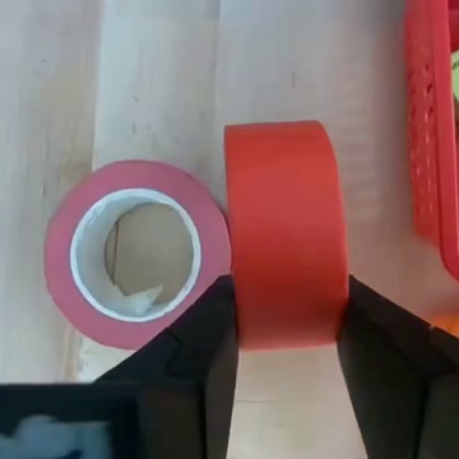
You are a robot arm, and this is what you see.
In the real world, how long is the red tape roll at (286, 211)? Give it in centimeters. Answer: 5.3cm.
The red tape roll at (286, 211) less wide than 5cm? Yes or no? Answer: Yes.
